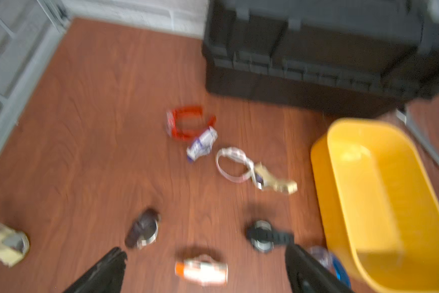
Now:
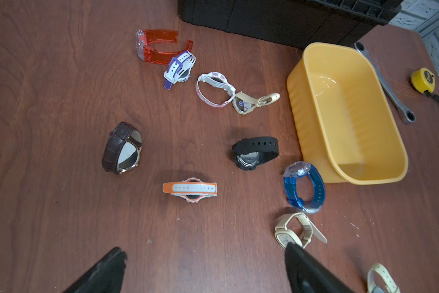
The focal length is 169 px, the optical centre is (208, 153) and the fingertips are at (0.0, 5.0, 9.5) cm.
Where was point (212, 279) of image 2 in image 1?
out of view
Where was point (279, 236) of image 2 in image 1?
out of view
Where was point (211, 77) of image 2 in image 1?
[231, 152]
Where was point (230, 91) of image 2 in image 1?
[248, 166]
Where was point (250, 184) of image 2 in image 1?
[264, 268]
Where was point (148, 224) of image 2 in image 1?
out of view
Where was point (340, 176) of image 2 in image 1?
[366, 278]
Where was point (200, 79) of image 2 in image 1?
[220, 154]
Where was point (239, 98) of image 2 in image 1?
[258, 172]
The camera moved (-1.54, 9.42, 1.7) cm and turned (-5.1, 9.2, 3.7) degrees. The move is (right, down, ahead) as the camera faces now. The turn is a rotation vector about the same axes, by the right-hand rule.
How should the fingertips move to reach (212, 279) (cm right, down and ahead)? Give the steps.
Match in image 1: out of view, so can't triangulate
Depth by eye: about 23.3 cm
Right of the camera: about 0.6 cm
Down from the camera: about 16.2 cm
From the fingertips = (right, down, depth) - fingertips = (0.6, 16.2, 23.3) - (0.0, 5.0, 9.5) = (0.6, 11.2, 13.8) cm
Would closing now pinch that exact spot? no
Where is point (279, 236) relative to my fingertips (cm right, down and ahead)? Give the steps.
Match in image 1: out of view, so can't triangulate
Depth by eye: about 25.7 cm
Right of the camera: about 10.9 cm
Down from the camera: about 11.9 cm
From the fingertips = (right, down, depth) - fingertips = (10.9, 11.9, 25.7) - (0.0, 5.0, 9.5) = (10.9, 6.9, 16.2) cm
Would closing now pinch that exact spot? no
